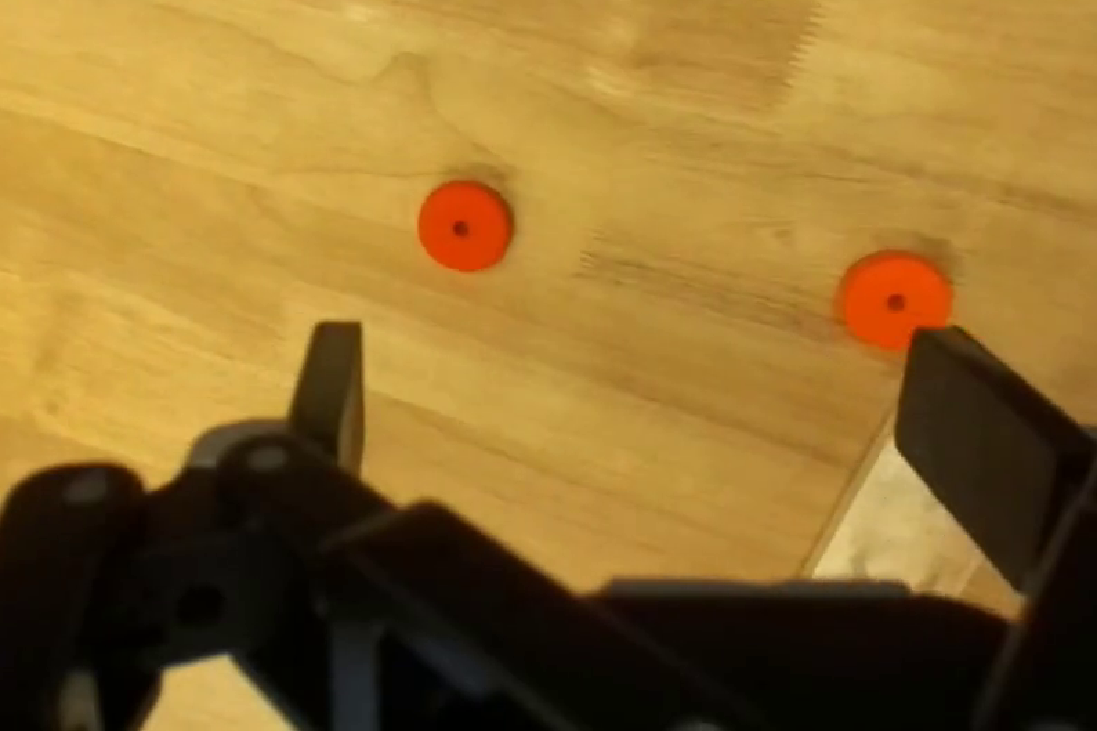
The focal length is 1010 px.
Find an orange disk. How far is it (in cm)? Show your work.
Position in the image: (464, 217)
Edges: (417, 226), (511, 226)
Size in pixels = 511 - 417 = 94 px
Actual size: about 3.7 cm
Distance = focal length * actual size / size in pixels = 1010 * 3.7 / 94 = 39.8 cm
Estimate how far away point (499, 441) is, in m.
0.435
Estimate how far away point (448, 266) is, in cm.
40.2
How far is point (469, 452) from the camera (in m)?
0.440
